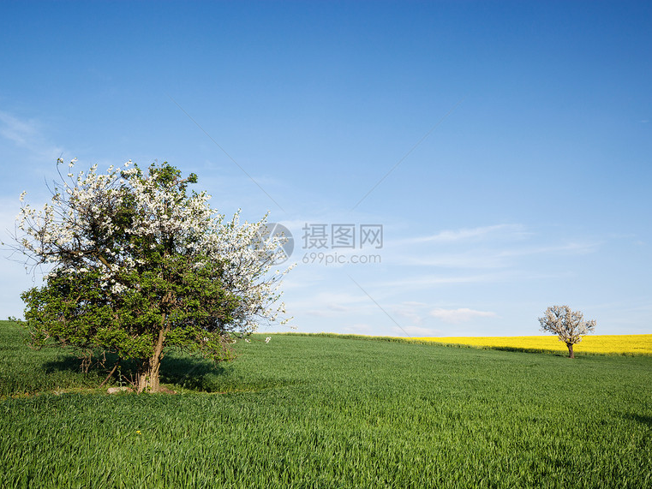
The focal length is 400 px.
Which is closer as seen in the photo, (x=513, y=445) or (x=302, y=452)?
(x=302, y=452)

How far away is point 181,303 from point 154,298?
0.96 meters

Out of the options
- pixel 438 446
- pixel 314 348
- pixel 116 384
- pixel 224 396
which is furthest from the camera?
pixel 314 348

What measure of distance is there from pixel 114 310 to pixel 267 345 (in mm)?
32564

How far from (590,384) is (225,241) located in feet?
76.3

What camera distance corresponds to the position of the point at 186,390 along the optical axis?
705 inches

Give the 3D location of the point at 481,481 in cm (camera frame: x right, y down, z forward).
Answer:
(264, 405, 681)

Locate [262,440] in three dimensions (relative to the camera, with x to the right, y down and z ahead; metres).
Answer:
(-1.29, 3.99, 8.00)

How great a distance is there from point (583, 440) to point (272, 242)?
11.7 meters

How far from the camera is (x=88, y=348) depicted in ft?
48.9

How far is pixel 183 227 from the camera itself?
47.1 ft

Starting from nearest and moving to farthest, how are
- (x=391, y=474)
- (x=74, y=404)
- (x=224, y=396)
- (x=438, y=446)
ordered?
1. (x=391, y=474)
2. (x=438, y=446)
3. (x=74, y=404)
4. (x=224, y=396)

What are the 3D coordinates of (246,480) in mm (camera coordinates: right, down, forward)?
(-1211, 3582, 5962)

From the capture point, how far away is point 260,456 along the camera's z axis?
275 inches

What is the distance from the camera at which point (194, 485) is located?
5.72 metres

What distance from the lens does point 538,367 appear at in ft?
114

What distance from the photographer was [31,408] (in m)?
9.68

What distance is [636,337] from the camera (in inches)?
3145

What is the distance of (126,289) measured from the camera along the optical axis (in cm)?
1401

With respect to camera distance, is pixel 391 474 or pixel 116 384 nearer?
pixel 391 474

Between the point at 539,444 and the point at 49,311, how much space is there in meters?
15.6

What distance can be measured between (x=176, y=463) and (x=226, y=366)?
18323 mm

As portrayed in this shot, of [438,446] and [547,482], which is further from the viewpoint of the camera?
[438,446]
